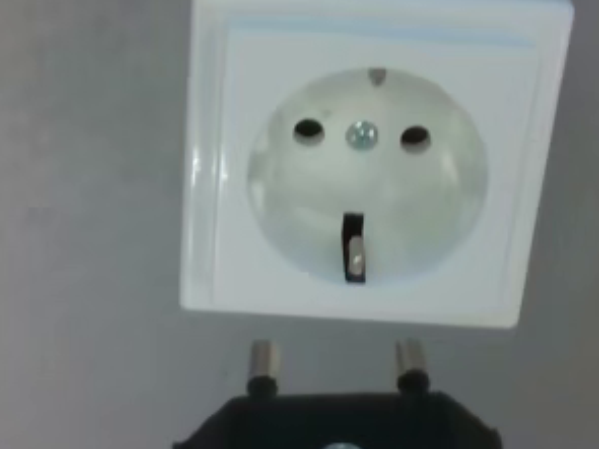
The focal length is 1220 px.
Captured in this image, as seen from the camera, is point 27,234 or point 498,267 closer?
point 498,267

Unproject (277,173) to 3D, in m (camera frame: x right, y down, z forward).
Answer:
(-0.004, -0.009, 0.212)

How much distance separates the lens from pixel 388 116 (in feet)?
0.70

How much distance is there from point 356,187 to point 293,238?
0.054 feet

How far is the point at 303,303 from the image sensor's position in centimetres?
21.2

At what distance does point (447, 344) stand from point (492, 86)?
95 millimetres

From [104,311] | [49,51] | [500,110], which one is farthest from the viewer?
[104,311]

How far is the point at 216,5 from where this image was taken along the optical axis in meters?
0.19

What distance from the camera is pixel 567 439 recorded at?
287 mm

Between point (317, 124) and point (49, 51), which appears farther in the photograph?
point (49, 51)

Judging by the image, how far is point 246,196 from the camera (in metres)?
0.20

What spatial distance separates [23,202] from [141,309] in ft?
0.12

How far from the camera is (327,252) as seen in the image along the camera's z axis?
215 mm

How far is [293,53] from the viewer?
19.1cm

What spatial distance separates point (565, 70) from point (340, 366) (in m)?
0.08

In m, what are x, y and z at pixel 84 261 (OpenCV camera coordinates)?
(-0.047, 0.008, 0.266)

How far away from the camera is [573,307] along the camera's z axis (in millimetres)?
270

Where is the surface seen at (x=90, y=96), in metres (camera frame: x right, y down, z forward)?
(-0.042, -0.026, 0.248)

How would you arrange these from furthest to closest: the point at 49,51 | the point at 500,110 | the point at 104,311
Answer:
the point at 104,311
the point at 49,51
the point at 500,110

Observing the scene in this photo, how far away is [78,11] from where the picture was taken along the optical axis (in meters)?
0.24

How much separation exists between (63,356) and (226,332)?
3.7 cm

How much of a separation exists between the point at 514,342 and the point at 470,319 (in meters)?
0.06

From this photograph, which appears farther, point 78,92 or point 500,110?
point 78,92
